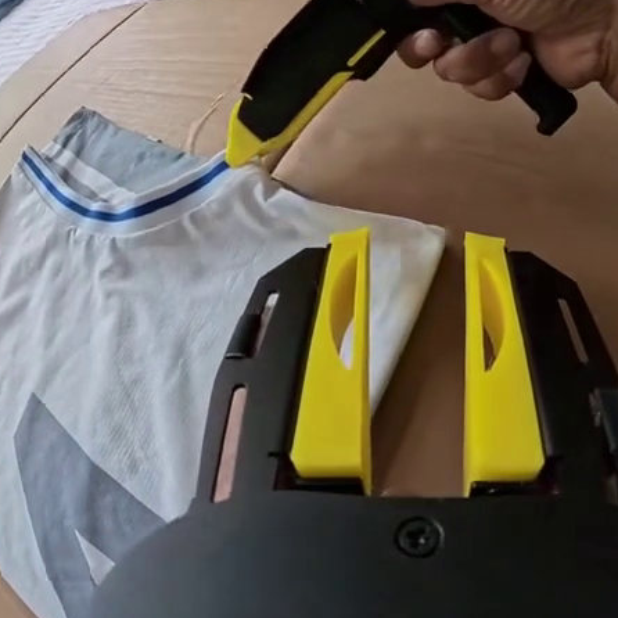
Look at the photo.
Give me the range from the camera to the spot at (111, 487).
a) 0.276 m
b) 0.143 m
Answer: a
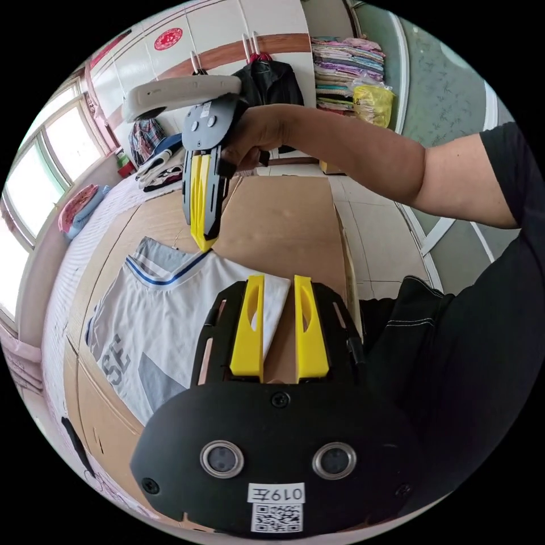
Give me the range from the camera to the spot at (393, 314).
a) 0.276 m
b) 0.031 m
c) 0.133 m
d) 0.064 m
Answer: a
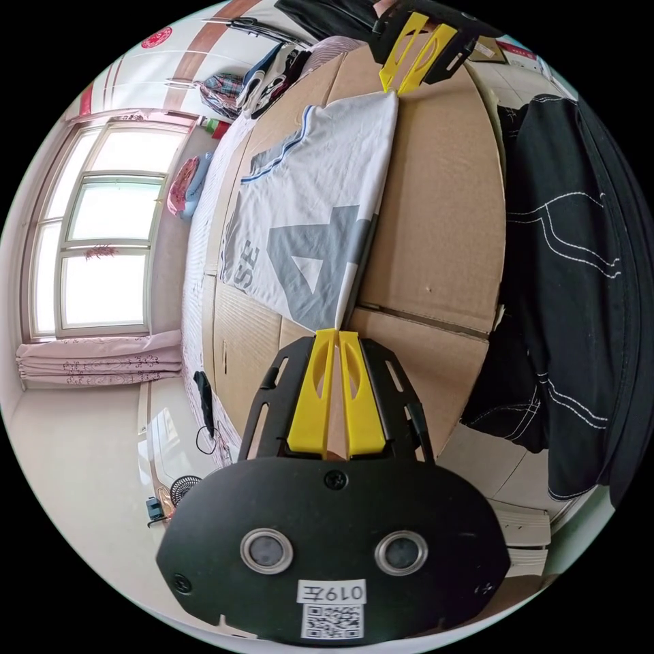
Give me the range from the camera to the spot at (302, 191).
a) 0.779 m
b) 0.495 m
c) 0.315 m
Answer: c
